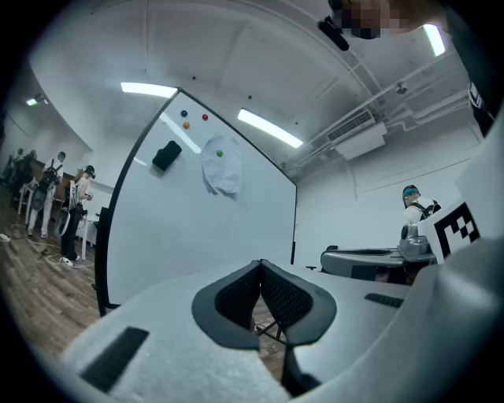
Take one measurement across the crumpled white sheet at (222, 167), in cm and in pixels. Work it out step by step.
Actual span ≈ 19.6 cm
Edge pixels: (201, 167), (242, 167)
Span in pixels = 242 − 201 = 41 px
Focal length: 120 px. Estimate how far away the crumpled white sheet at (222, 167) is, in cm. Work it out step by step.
Distance = focal length × actual span / span in pixels = 120 × 19.6 / 41 = 57.4 cm
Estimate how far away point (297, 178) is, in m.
3.485
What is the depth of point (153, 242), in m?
0.318
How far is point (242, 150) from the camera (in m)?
0.667
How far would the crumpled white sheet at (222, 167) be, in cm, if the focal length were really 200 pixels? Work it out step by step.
Distance = focal length × actual span / span in pixels = 200 × 19.6 / 41 = 95.6 cm
